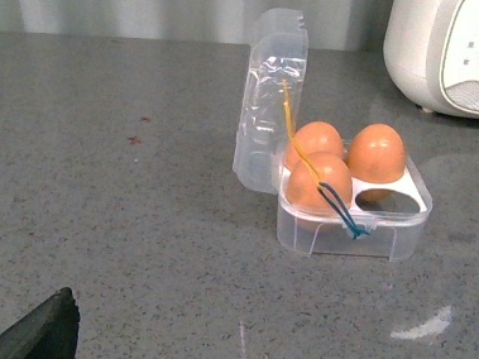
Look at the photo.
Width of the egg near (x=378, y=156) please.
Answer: 3.9cm
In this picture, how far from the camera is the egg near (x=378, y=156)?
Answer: 34.3cm
